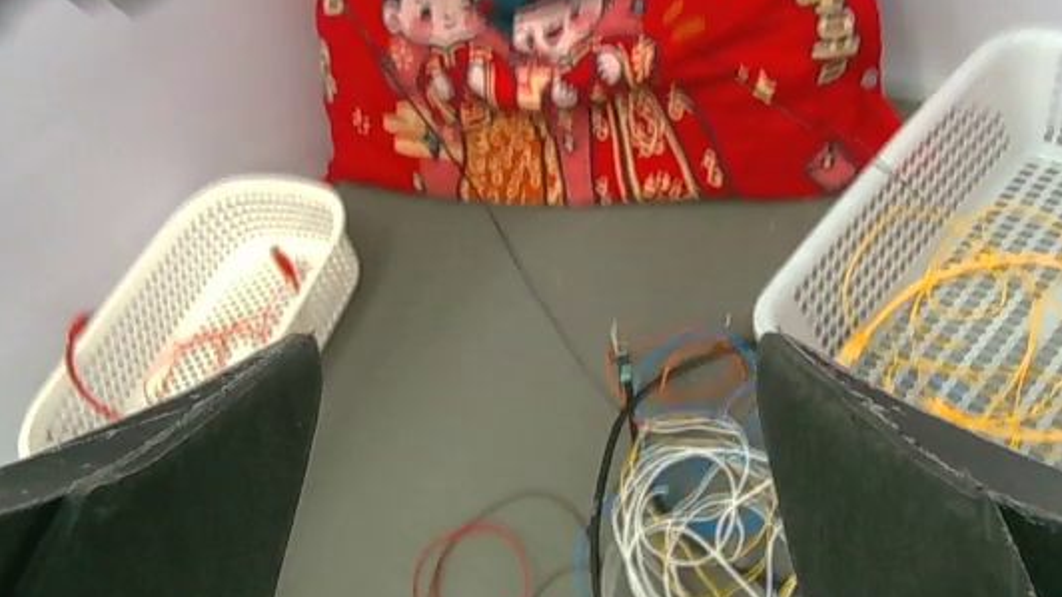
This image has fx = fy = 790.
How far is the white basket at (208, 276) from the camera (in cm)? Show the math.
Physical span: about 29.1 cm
Opposite edges: (85, 330), (346, 237)
Apparent span = sqrt((346 - 85)^2 + (330 - 237)^2) = 277 px
Depth = focal length * physical span / apparent span = 790 * 29.1 / 277 = 83.0 cm
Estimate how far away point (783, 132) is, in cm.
68.7
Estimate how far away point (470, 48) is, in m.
0.771
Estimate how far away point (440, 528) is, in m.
0.641
